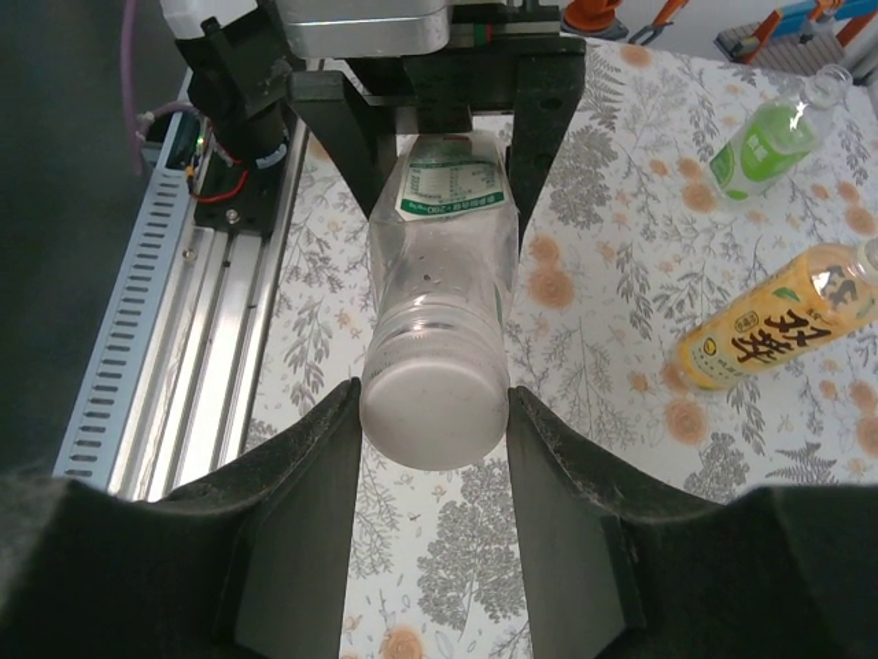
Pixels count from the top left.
Q: If objects in the photo were listed from top to bottom, which of the white cap at x=434, y=401 or the colourless bottle at x=441, y=275 would come earlier?
A: the colourless bottle
Q: Discarding the one that sits higher in the picture, which of the colourless bottle at x=441, y=275 or the white cap at x=434, y=401 is kept?
A: the white cap
